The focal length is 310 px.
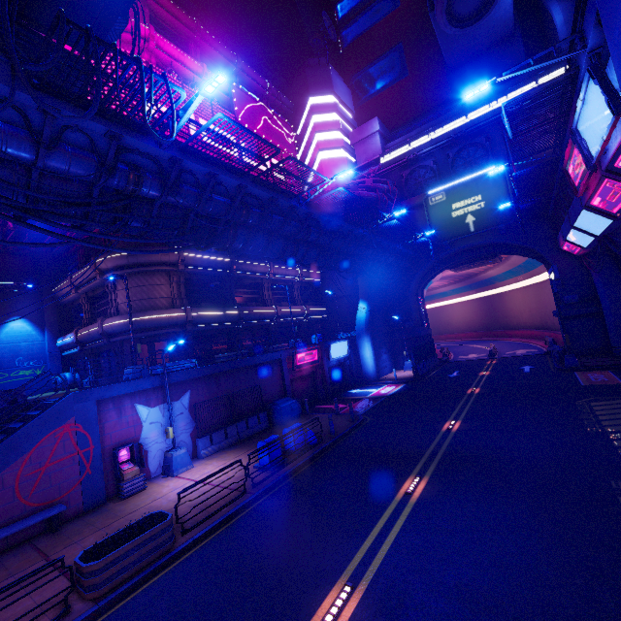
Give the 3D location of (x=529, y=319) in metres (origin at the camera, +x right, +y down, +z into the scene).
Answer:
(31.91, 1.34, 45.28)

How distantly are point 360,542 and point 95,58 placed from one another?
1274cm

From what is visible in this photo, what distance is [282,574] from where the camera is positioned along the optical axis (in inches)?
292

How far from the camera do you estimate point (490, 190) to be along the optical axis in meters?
29.8

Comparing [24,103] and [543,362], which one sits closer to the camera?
[24,103]

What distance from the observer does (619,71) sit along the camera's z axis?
23.5ft

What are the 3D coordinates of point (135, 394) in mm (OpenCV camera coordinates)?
(-8271, 3964, 14664)

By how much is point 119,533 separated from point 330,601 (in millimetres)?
5849

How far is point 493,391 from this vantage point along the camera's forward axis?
2048 cm

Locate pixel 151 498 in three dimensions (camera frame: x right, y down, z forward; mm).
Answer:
(-6335, 7497, 12398)

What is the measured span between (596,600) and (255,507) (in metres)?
8.84

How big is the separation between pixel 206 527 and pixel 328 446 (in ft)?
22.5

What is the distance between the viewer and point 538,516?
795 centimetres

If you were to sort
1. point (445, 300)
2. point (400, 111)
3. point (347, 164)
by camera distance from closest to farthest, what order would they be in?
point (347, 164) < point (400, 111) < point (445, 300)

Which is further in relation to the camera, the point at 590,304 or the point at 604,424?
the point at 590,304

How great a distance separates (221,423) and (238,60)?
37.3 metres

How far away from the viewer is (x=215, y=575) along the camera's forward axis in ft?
25.4

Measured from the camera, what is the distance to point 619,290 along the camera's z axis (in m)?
23.4

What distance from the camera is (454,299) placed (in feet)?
214

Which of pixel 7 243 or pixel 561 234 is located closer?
pixel 7 243

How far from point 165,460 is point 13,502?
17.5ft

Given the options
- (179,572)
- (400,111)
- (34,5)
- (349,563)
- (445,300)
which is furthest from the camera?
(445,300)

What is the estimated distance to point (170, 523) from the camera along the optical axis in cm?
885
